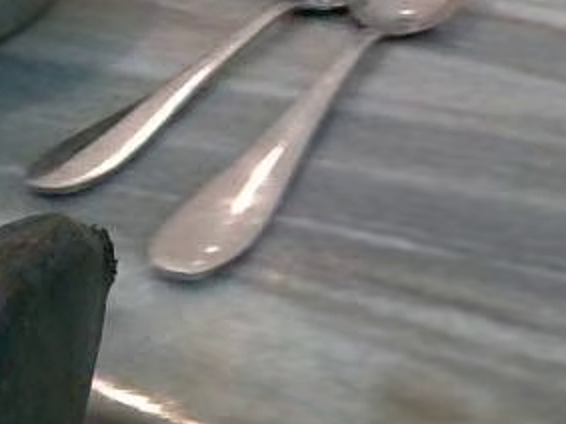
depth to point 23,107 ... 0.207 m
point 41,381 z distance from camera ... 0.078 m
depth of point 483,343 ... 0.153 m
